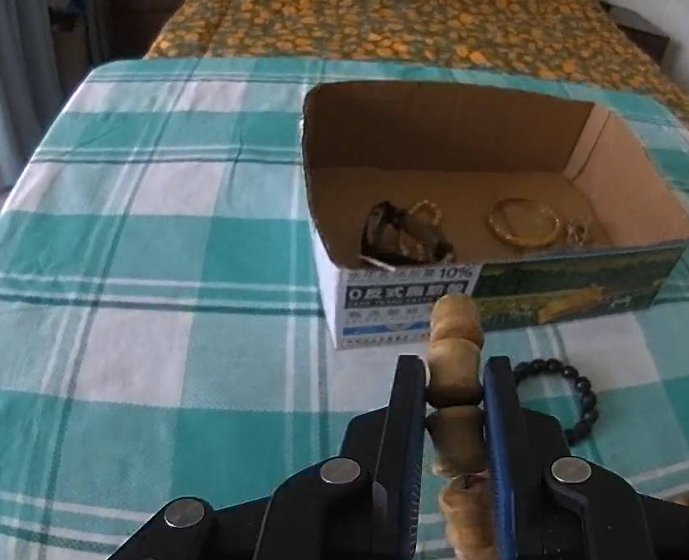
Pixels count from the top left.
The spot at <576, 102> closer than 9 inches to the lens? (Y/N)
N.
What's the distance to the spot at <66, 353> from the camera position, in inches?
12.7 inches.
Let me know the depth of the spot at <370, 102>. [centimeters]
42.2 centimeters.
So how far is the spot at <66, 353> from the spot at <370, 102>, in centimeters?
31.6 centimeters.
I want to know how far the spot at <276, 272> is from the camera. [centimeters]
38.9 centimeters.
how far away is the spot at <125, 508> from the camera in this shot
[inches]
10.2 inches.
